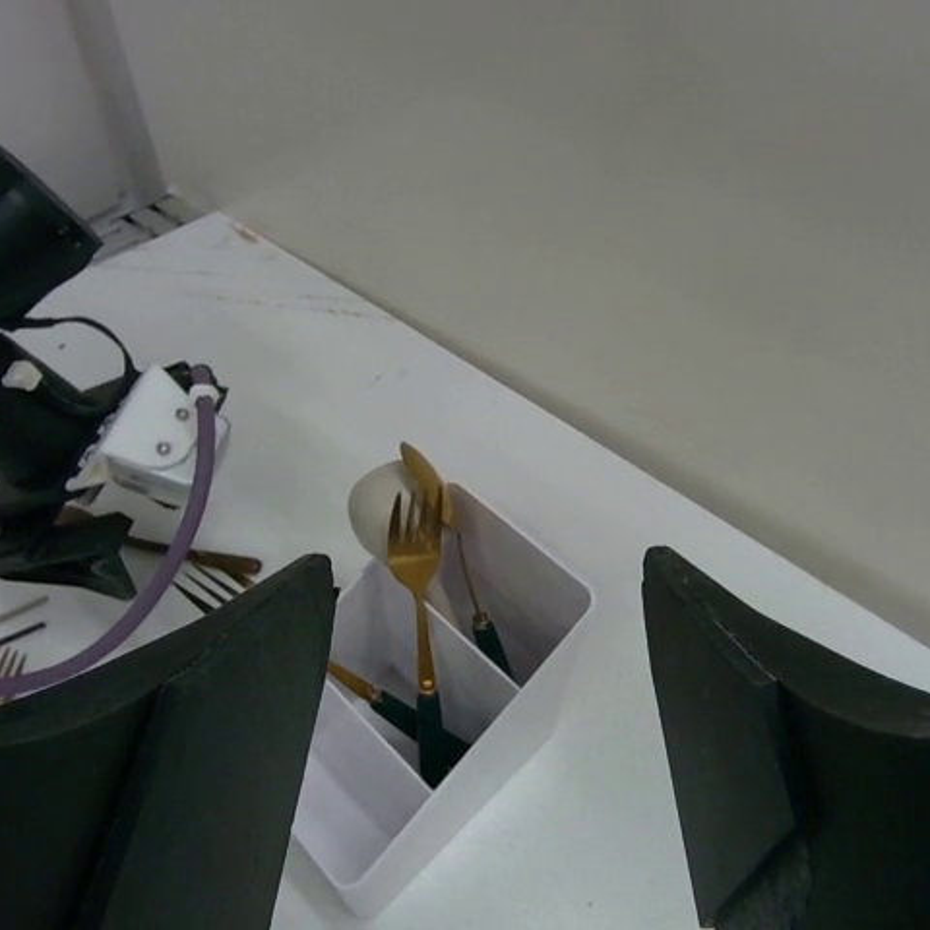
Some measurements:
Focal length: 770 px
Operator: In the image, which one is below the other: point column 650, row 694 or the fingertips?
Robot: Point column 650, row 694 appears below the fingertips in the image.
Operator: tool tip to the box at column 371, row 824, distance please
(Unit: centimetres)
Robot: That's about 29.0 cm.
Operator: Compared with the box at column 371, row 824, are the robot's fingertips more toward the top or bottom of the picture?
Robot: The robot's fingertips are closer to the top edge than the box at column 371, row 824.
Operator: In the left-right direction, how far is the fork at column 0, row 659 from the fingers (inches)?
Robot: Approximately 11.3 in to the left.
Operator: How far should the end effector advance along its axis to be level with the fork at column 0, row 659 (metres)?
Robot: About 0.114 m along the axis.
